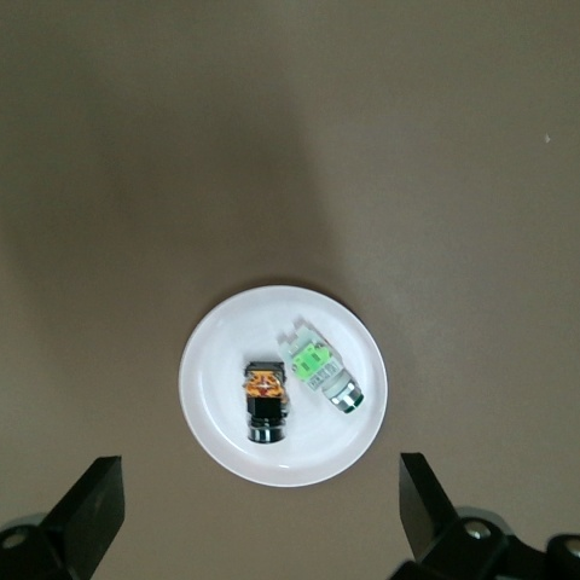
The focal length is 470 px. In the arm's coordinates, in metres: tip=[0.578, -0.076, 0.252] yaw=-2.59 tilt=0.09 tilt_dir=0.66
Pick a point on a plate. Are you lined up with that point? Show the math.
Plate: pixel (219, 364)
Going straight down, the gripper lands at: (303, 323)
Error right in the image: about -0.078 m
Error up in the image: about -0.039 m
Image right, in the arm's axes = (cos(yaw), sin(yaw)) = (cos(-2.59), sin(-2.59)) = (-0.852, -0.524)
Image up, in the arm's axes = (-sin(yaw), cos(yaw)) = (0.524, -0.852)
Move = error right * image right + error up * image up = -0.078 * (-0.852, -0.524) + (-0.039) * (0.524, -0.852) = (0.046, 0.074) m
Target = tip + move = (0.578, -0.076) + (0.046, 0.074) = (0.624, -0.002) m
Length of the move = sqrt(0.046^2 + 0.074^2) = 0.087 m
Lined up (within 0.02 m)? 0.087 >= 0.02, so no
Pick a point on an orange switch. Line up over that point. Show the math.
Orange switch: pixel (266, 400)
Going straight down, the gripper lands at: (303, 323)
Error right in the image: about -0.032 m
Error up in the image: about -0.063 m
Image right, in the arm's axes = (cos(yaw), sin(yaw)) = (cos(-2.59), sin(-2.59)) = (-0.852, -0.524)
Image up, in the arm's axes = (-sin(yaw), cos(yaw)) = (0.524, -0.852)
Move = error right * image right + error up * image up = -0.032 * (-0.852, -0.524) + (-0.063) * (0.524, -0.852) = (-0.006, 0.070) m
Target = tip + move = (0.578, -0.076) + (-0.006, 0.070) = (0.572, -0.006) m
Length of the move = sqrt((-0.006)^2 + 0.070^2) = 0.070 m
Lined up before the move (within 0.02 m)? 0.070 >= 0.02, so no
